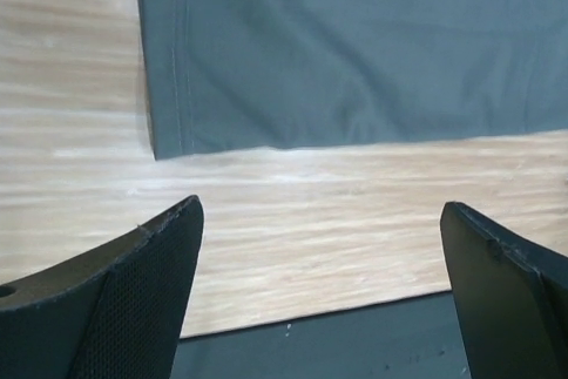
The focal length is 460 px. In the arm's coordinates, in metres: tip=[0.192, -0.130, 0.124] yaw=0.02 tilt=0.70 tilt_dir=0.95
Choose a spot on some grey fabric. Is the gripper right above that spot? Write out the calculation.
Grey fabric: pixel (343, 6)
Spot straight below the gripper: (230, 124)
Offset right in the image: about 0.064 m
Offset up in the image: about 0.059 m
Image right, in the arm's axes = (cos(yaw), sin(yaw)) = (cos(0.02), sin(0.02)) = (1.000, 0.020)
Image up, in the arm's axes = (-sin(yaw), cos(yaw)) = (-0.020, 1.000)
Move = offset right * image right + offset up * image up = 0.064 * (1.000, 0.020) + 0.059 * (-0.020, 1.000) = (0.063, 0.060) m
Target = tip + move = (0.192, -0.130) + (0.063, 0.060) = (0.255, -0.070) m
Length of the move = sqrt(0.063^2 + 0.060^2) = 0.087 m
Lined up (within 0.02 m)? 0.087 >= 0.02, so no
